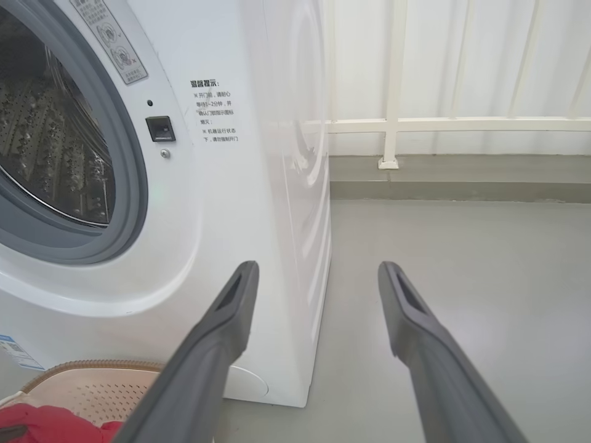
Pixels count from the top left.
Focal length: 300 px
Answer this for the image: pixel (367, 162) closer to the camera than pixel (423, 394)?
no
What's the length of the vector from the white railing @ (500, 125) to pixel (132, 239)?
1.191 meters
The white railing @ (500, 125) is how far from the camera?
1.042 meters
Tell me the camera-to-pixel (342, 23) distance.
1.046 meters
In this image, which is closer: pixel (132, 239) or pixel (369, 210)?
pixel (132, 239)
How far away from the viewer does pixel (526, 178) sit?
1.000 meters
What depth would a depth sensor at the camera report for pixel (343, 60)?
1.099 meters
